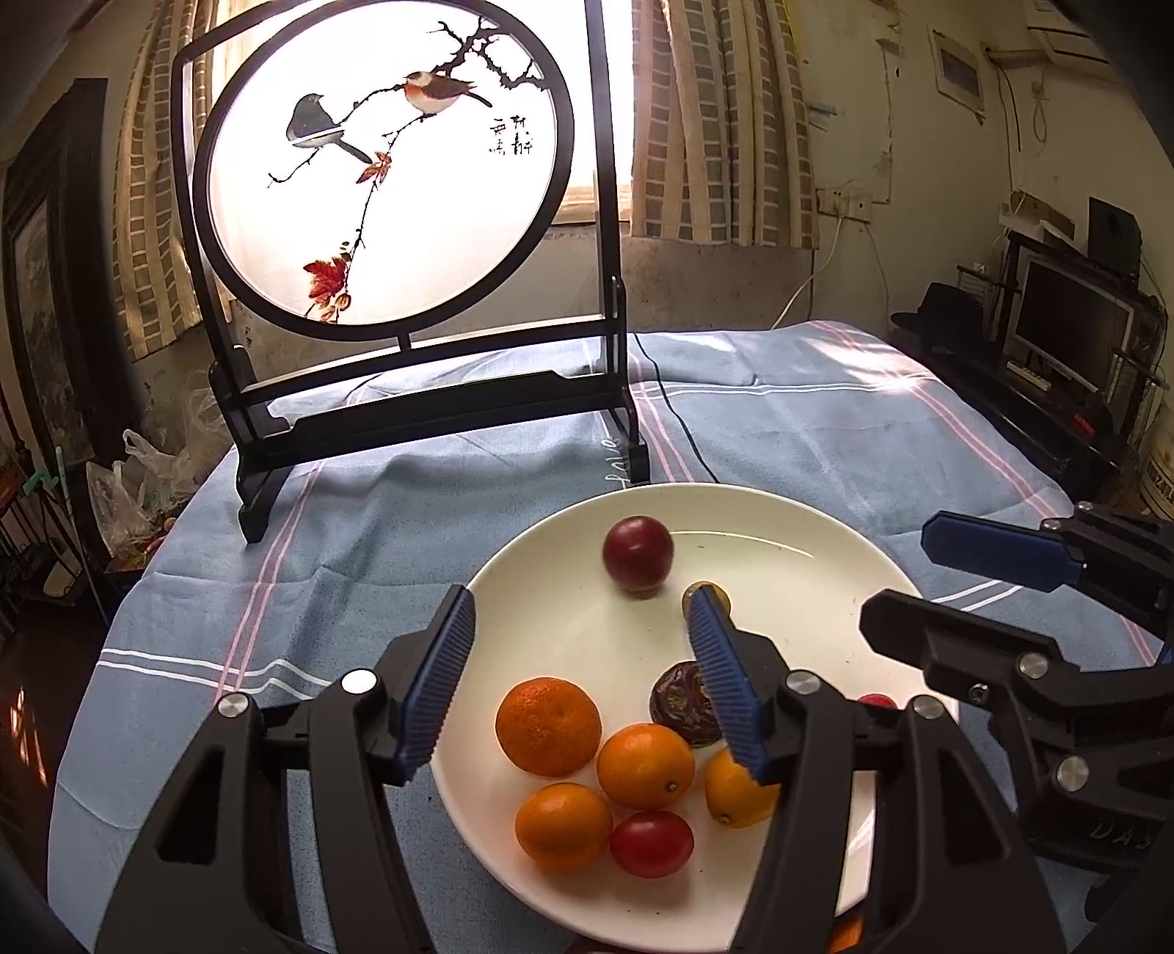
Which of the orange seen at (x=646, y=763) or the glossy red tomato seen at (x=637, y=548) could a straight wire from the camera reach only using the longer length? the glossy red tomato
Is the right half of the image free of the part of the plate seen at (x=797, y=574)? no
